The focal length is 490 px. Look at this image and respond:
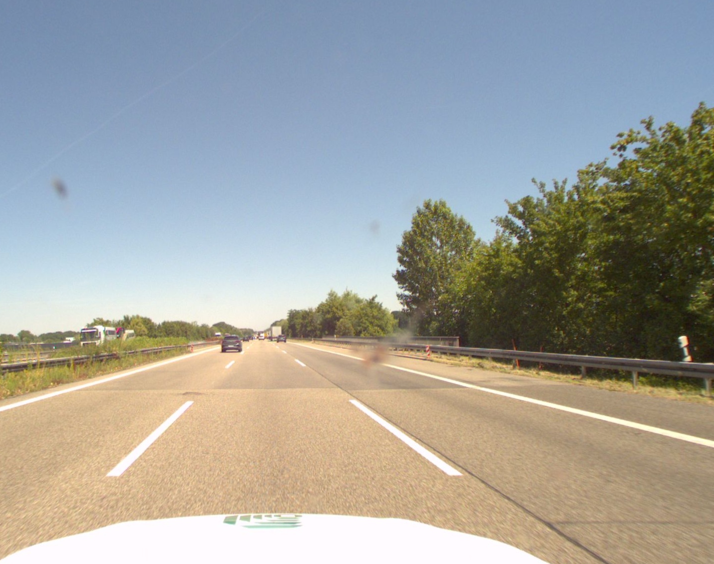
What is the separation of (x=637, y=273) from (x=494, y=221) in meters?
8.41

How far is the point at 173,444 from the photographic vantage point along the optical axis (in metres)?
6.24

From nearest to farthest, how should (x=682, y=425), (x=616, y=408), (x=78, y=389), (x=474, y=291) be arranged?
(x=682, y=425) < (x=616, y=408) < (x=78, y=389) < (x=474, y=291)

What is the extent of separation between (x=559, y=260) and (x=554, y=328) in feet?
9.24

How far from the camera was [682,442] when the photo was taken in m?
7.37

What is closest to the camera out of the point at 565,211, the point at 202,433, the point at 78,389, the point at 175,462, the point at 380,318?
the point at 175,462

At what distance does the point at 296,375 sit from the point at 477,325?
47.1 feet

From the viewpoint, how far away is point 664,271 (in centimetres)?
1788

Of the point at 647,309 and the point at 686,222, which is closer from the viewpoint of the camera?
the point at 686,222

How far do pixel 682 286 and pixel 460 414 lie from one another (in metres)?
11.1

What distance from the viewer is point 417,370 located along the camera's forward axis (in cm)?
1998

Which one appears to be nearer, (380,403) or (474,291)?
(380,403)

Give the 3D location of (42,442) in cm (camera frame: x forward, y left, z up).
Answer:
(615, 458, -229)

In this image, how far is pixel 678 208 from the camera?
15.5 metres

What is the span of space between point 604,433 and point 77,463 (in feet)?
24.4

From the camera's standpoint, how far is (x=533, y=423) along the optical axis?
8.57 m

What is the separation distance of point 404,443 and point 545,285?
17042 millimetres

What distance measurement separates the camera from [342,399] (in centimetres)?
1148

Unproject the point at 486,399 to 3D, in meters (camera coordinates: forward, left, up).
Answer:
(11.57, -2.78, -2.66)

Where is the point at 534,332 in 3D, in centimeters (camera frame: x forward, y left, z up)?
(2386, -766, -237)

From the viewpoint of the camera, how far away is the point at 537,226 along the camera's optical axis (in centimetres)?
2137

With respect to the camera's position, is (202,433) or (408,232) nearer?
(202,433)

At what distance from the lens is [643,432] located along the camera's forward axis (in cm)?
801
